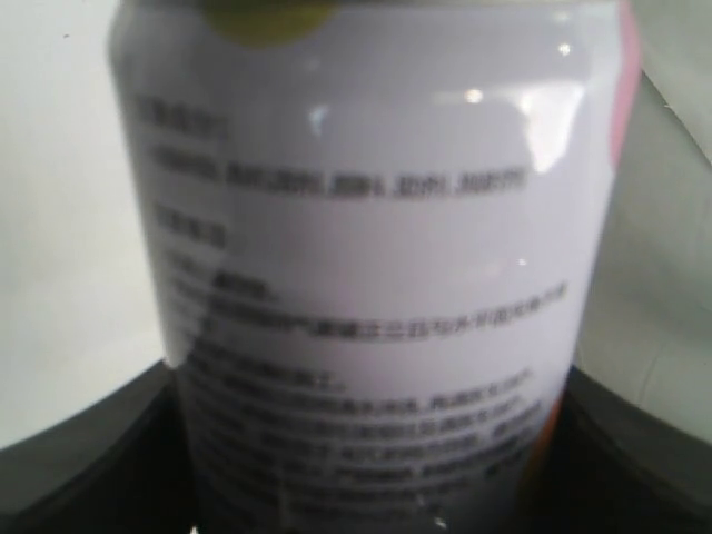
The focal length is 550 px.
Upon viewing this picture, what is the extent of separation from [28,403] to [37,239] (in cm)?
6.1

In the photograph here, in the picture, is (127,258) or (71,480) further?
(127,258)

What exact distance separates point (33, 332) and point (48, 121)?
0.083m

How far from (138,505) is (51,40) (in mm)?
211

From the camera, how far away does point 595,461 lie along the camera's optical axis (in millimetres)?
78

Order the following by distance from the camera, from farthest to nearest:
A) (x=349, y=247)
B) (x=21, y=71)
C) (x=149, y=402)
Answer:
(x=21, y=71) → (x=149, y=402) → (x=349, y=247)

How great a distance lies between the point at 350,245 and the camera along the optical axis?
0.063 metres

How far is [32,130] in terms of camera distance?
21.7 cm

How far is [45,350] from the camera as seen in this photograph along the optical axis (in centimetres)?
21.2

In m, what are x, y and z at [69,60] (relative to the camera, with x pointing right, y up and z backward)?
(-0.119, 0.077, -0.231)

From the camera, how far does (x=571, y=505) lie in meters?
0.085

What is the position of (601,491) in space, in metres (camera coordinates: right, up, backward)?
(0.034, -0.035, -0.078)

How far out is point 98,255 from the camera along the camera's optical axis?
0.231 m

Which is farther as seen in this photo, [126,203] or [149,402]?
[126,203]

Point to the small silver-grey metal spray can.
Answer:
[367,257]

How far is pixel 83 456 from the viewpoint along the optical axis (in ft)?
0.237

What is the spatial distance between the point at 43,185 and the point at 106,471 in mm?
180

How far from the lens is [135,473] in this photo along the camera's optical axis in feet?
0.258
